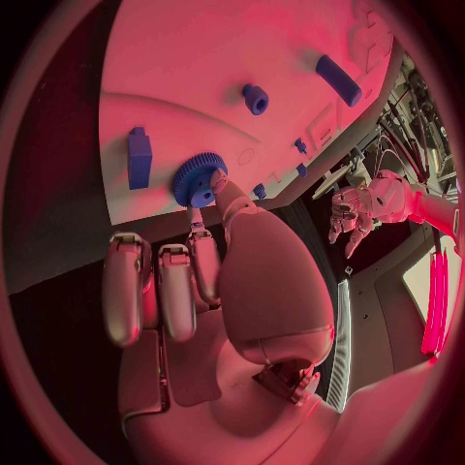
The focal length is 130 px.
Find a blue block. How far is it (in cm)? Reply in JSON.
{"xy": [139, 158], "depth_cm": 5.4}
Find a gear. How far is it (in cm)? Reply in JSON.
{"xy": [199, 178], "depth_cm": 11.3}
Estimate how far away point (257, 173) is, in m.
0.198
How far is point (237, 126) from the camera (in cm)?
8.8
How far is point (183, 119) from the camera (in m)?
0.073
